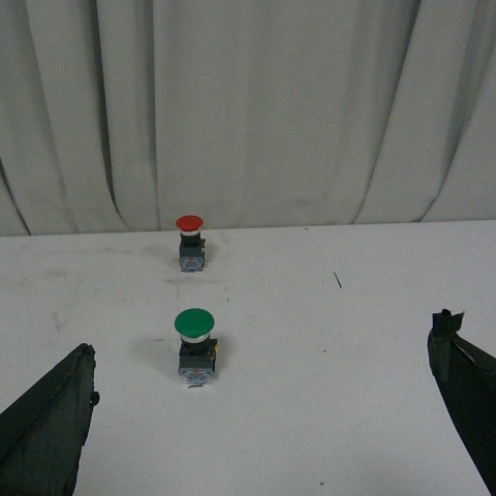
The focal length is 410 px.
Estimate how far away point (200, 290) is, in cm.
56.5
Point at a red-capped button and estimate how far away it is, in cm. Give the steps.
Pixel: (188, 222)
Edge pixels: (176, 223), (203, 223)
Size in the image = 203 - 176 = 27 px
Real size ≈ 3.8 cm
Distance = focal length × real size / size in the image = 410 × 3.8 / 27 = 57.7 cm
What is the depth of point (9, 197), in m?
0.670
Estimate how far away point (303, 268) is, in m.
0.605
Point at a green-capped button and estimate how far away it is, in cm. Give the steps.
Pixel: (193, 322)
Edge pixels: (178, 330), (211, 314)
Size in the image = √((211 - 178)² + (330 - 314)²) = 37 px
Real size ≈ 3.7 cm
Distance = focal length × real size / size in the image = 410 × 3.7 / 37 = 41.0 cm
